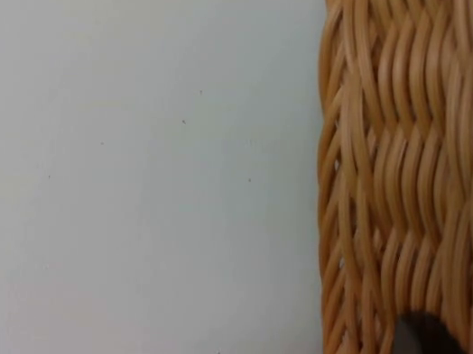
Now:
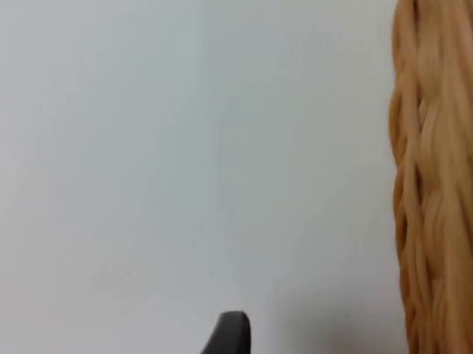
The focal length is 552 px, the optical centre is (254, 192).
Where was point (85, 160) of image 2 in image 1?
out of view
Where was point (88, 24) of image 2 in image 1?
out of view
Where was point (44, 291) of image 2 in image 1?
out of view
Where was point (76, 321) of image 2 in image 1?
out of view
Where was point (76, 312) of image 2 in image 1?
out of view
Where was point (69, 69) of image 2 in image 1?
out of view
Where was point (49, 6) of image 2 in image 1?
out of view
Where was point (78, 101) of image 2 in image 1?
out of view
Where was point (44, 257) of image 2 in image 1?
out of view
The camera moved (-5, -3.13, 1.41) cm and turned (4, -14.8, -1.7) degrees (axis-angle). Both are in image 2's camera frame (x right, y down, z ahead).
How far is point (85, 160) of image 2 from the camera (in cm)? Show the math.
Same point in image 1: out of view, so can't triangulate
Depth by eye: about 15.7 cm
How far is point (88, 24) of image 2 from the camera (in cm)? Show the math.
Same point in image 1: out of view, so can't triangulate
Depth by eye: about 15.3 cm
